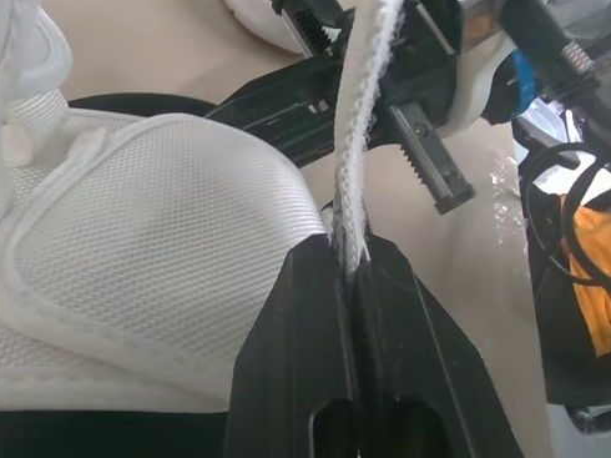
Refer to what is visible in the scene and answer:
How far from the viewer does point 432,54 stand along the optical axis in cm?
16.5

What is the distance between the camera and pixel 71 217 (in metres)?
0.105

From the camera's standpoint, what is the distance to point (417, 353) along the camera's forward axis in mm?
63

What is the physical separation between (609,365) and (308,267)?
101.0 cm

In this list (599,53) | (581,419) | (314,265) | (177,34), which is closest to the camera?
(314,265)

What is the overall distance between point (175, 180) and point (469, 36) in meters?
0.089

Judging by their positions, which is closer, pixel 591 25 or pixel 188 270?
pixel 188 270

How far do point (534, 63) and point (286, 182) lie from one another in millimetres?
76

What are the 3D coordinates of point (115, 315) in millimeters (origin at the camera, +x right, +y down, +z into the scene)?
(-36, 16, 92)

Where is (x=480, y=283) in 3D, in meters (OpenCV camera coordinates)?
(0.104, 0.033, 0.295)

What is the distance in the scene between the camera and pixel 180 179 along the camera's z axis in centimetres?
12.2

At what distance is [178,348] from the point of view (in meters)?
0.091

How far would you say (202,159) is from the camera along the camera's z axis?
0.128m

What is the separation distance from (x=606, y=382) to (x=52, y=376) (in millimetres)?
1020

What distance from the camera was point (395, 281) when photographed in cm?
7.3

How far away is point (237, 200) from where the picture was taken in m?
0.120

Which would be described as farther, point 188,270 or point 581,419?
point 581,419
